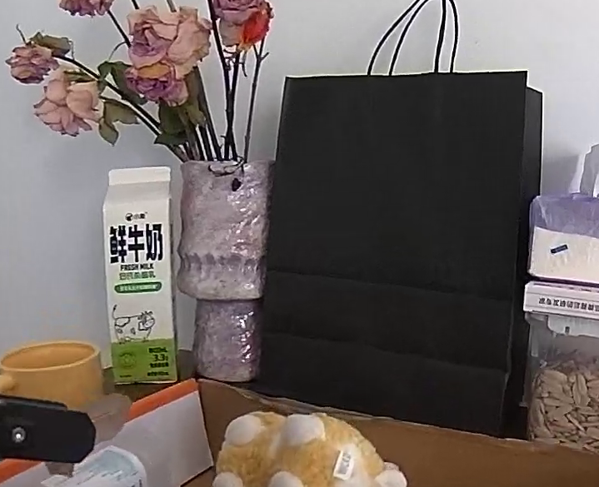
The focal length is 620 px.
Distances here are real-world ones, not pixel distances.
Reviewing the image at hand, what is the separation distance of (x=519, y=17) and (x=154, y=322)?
19.79 inches

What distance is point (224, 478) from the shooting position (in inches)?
12.33

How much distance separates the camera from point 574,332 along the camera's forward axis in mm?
453

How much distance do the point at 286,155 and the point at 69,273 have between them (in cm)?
50.5

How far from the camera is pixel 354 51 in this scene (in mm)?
692

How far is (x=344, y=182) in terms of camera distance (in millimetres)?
591

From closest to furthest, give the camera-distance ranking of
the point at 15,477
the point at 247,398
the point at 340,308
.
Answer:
the point at 15,477 < the point at 247,398 < the point at 340,308

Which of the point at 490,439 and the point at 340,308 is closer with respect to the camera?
the point at 490,439

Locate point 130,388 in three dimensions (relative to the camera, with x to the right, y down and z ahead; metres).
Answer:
(-0.186, 0.150, 0.645)

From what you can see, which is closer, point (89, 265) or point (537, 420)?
point (537, 420)

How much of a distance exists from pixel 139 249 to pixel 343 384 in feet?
0.846

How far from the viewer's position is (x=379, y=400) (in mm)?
571

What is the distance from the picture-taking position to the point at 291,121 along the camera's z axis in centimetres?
61.8

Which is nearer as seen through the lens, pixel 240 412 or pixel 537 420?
pixel 240 412

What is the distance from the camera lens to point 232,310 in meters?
0.667

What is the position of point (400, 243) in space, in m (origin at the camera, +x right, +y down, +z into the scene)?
(0.091, -0.001, 0.559)

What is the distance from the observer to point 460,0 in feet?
2.062

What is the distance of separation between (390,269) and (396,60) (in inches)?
9.72

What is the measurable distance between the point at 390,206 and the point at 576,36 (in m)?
0.268

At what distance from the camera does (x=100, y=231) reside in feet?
2.990

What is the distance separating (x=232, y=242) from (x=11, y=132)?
626 millimetres

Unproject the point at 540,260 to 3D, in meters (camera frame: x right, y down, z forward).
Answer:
(0.190, 0.009, 0.469)

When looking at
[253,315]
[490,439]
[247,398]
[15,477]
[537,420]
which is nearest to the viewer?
[15,477]
